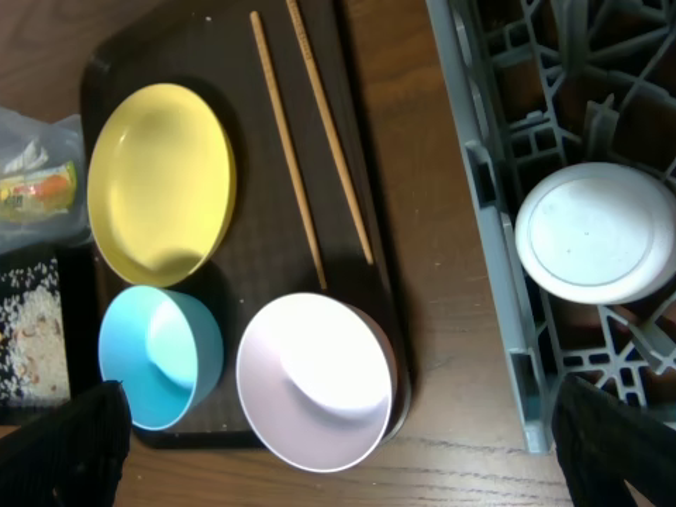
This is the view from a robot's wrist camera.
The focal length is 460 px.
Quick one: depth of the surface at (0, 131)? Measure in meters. 0.406 m
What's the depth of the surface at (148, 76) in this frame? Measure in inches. 17.3 in
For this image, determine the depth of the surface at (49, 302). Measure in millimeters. 511 mm
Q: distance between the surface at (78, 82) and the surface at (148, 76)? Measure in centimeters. 11.4 cm
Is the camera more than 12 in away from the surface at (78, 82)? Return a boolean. True
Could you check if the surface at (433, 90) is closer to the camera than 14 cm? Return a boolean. False
